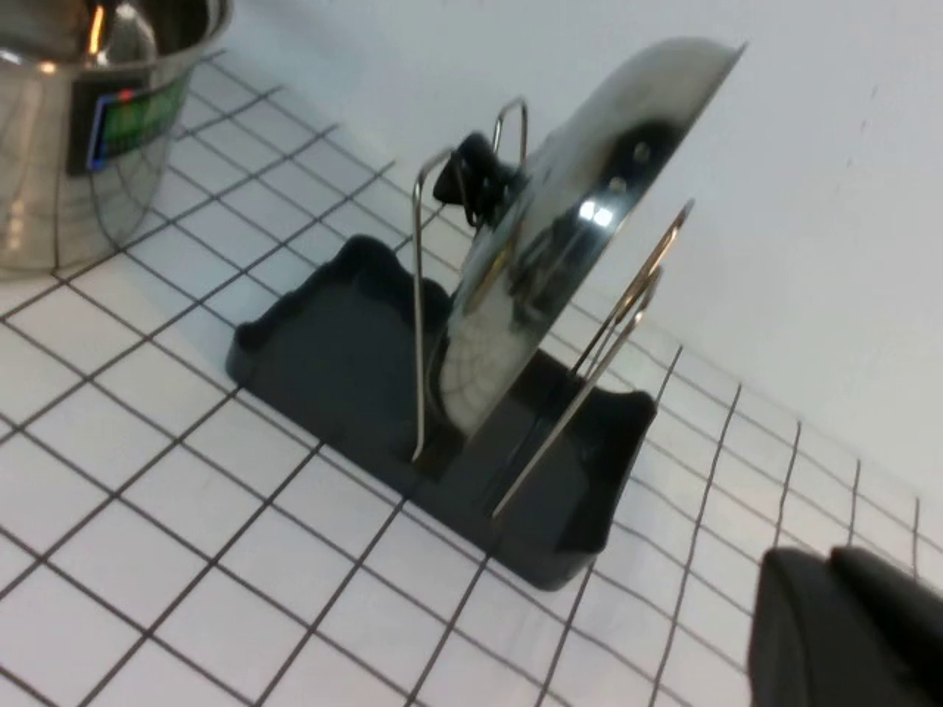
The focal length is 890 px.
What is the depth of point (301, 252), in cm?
53.9
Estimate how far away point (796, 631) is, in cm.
9.6
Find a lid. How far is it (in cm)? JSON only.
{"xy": [575, 195], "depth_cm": 32.6}
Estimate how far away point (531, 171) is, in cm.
38.7
